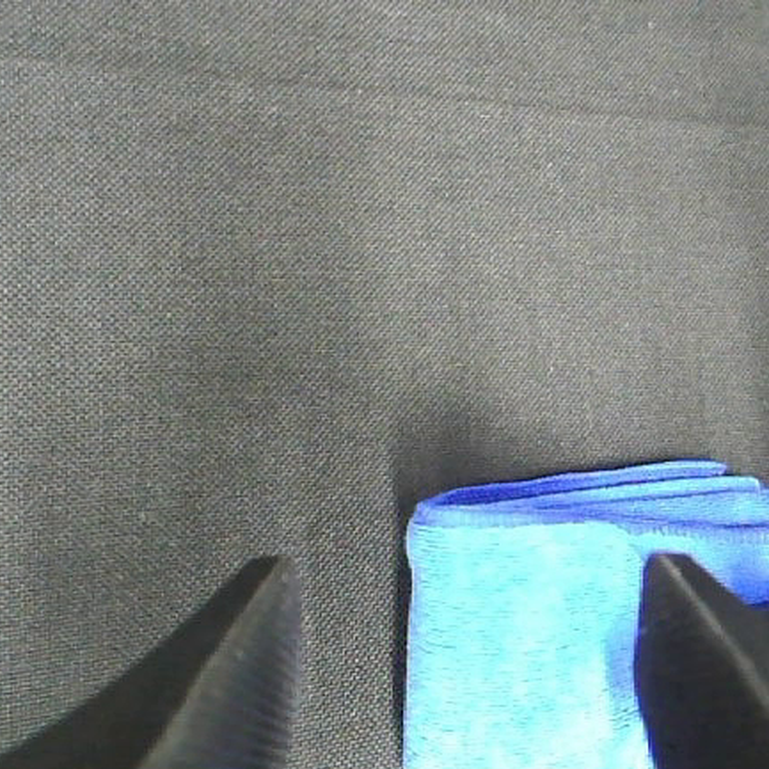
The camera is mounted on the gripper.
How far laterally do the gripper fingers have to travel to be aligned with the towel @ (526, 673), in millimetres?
right by 21 mm

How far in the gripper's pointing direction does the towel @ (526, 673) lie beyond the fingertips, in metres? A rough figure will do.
0.13 m

